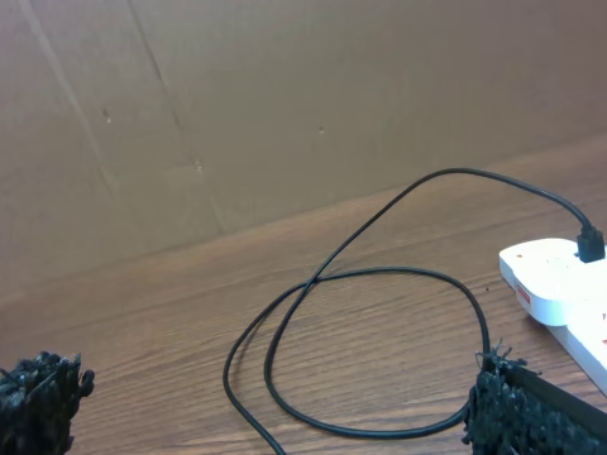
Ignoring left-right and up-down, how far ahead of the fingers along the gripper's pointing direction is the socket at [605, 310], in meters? Approx. 0.152 m.
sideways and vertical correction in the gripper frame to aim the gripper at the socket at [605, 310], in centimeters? 21.5 cm to the right, 9.2 cm down.
